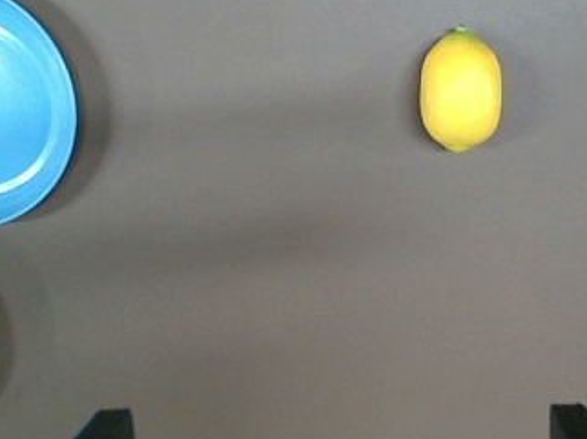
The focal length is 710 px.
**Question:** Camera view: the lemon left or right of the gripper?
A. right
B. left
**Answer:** A.

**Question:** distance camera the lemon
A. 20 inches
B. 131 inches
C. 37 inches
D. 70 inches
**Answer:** A.

